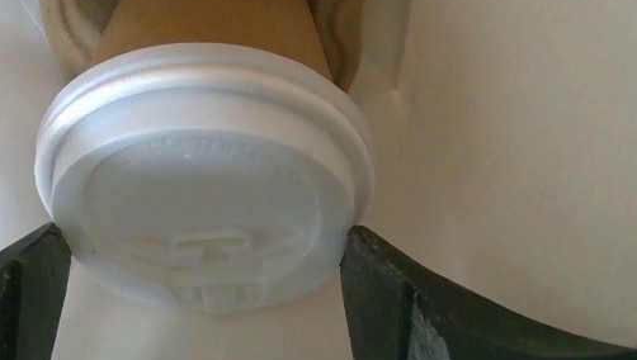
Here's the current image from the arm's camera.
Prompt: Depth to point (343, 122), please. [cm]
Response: 13.4 centimeters.

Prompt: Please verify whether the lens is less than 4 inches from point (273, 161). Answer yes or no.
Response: No.

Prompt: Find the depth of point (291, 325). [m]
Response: 0.247 meters.

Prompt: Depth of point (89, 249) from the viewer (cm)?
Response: 13.3 centimeters.

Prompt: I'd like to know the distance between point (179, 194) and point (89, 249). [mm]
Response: 29 millimeters.

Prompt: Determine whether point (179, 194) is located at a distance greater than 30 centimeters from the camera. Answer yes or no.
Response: No.

